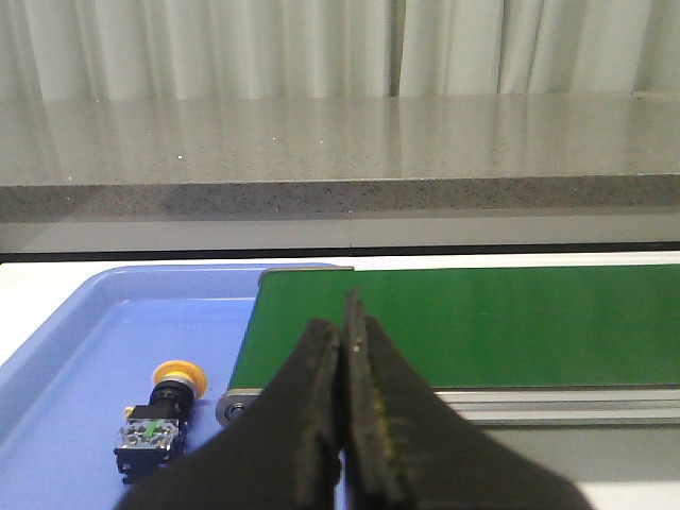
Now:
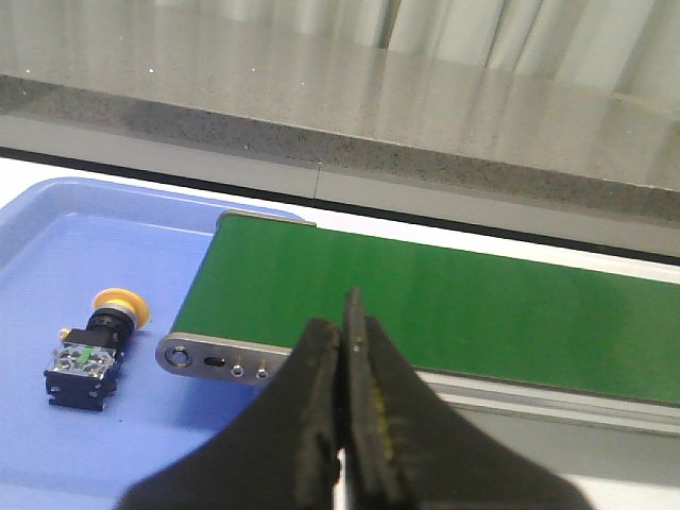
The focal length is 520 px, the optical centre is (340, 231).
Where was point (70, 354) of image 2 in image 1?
[136, 430]
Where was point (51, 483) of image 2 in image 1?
out of view
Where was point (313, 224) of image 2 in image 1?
[351, 268]
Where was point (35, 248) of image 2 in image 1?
[95, 338]
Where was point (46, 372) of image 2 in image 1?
[115, 450]
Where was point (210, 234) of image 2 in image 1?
[255, 296]
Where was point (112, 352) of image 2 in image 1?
[175, 422]
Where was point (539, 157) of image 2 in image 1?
[567, 166]
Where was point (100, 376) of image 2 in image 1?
[167, 447]
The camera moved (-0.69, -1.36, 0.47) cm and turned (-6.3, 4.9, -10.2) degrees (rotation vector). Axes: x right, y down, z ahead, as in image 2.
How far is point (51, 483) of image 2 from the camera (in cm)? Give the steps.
In image 1: out of view, so can't triangulate
Estimated depth: about 27.7 cm
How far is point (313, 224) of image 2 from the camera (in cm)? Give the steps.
In image 1: (351, 268)
Lens distortion: small
With the camera's turn undone = (351, 268) rotated by (6.3, -4.9, 10.2) degrees = (305, 208)
Parallax in y = 208 - 224 = -16 px
Pixels from centre = 208 - 231 = -23 px
Depth = (focal length * move down - pixels from centre * move ahead) / parallax = (520 * (-1.36) - (-23) * 0.47) / (-16) = (-707.2 - (-10.81)) / (-16) = -696.39 / (-16) = 43.5 cm
